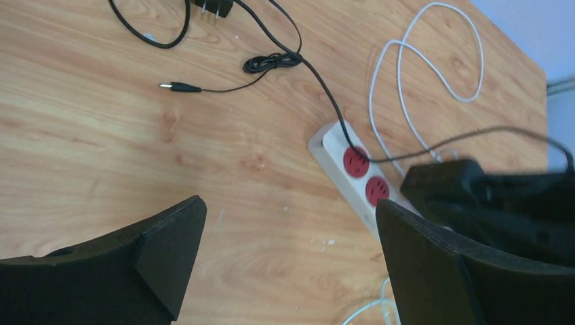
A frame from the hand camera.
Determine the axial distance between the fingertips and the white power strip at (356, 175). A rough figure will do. About 116 mm.
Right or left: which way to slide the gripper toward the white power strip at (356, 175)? Right.
